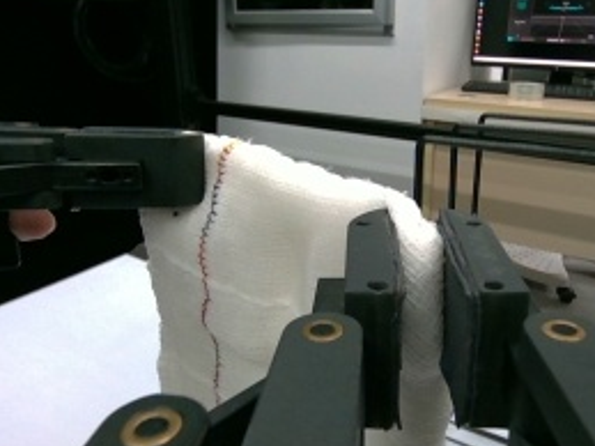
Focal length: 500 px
Q: How far does the camera sit from the cloth at (276, 254)?
A: approx. 0.16 m
Q: Along the viewing direction, how far away is the spot at (313, 221)?
A: approx. 0.14 m
Q: The spot at (19, 120) is how far from the camera?
A: approx. 1.44 m
Q: I'm trying to tell which is farther from the camera, the spot at (538, 168) or the spot at (171, 212).
A: the spot at (538, 168)
